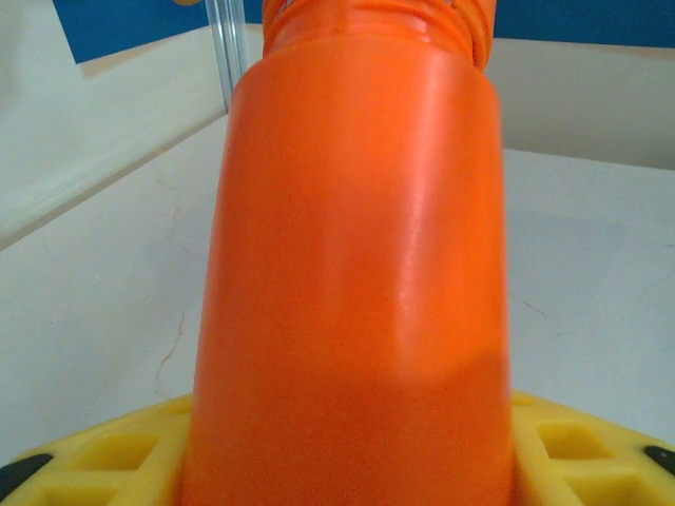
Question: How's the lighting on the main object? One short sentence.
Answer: It's well lit, with a soft glossy highlight running down its right side.

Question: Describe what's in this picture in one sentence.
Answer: A close-up of an orange bottle between yellow gripper fingers, with a pale, faintly veined surface behind it and blue areas at the top.

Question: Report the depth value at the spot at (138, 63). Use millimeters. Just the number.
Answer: 513

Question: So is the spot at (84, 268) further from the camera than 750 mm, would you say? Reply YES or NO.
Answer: NO

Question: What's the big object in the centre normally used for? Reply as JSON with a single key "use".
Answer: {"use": "holding liquid, such as a drink"}

